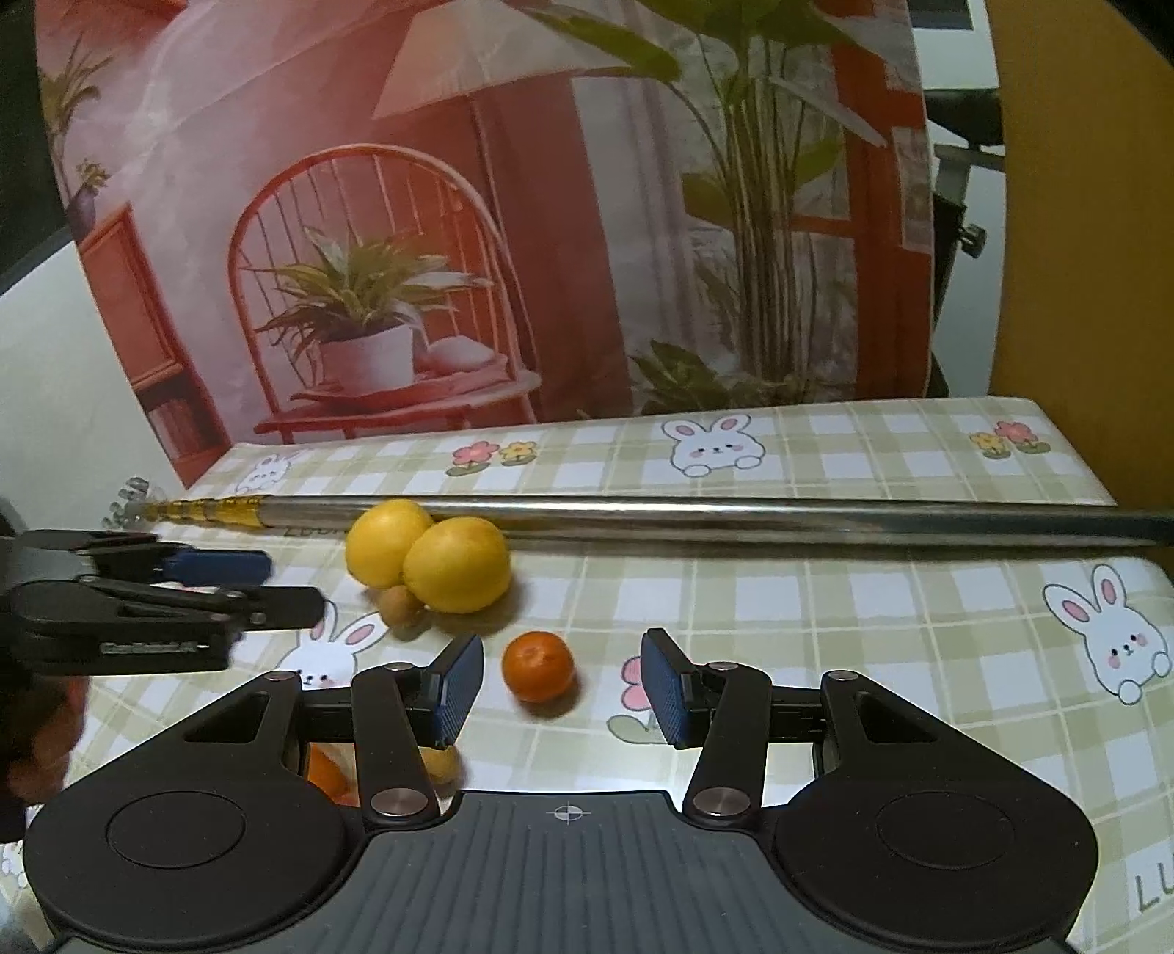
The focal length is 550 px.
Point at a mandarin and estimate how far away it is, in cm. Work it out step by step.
Location: (538, 666)
Opposite edges: (521, 634), (554, 699)
Apparent size = √((554 - 521)² + (699 - 634)²) = 73 px
True size ≈ 3.5 cm
Depth = focal length × true size / apparent size = 550 × 3.5 / 73 = 26.4 cm
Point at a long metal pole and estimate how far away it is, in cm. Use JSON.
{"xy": [734, 514], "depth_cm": 30.1}
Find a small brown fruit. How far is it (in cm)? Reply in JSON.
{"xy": [400, 610], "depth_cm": 30.7}
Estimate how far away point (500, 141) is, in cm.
48.8
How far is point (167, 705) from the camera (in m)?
0.295
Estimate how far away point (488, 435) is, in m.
0.496
